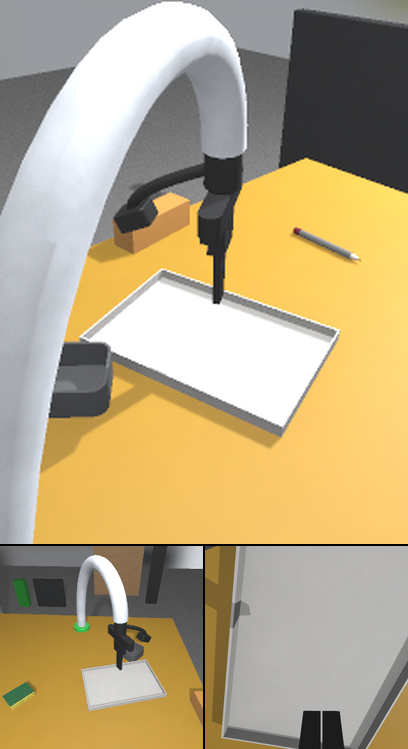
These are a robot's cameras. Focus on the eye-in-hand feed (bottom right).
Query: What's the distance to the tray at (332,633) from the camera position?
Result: roughly 0.18 m
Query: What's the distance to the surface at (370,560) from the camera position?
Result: roughly 0.15 m
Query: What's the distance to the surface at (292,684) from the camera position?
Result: roughly 0.21 m
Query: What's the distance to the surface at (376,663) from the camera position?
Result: roughly 0.19 m
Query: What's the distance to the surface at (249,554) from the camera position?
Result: roughly 0.15 m
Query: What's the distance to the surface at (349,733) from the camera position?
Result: roughly 0.24 m
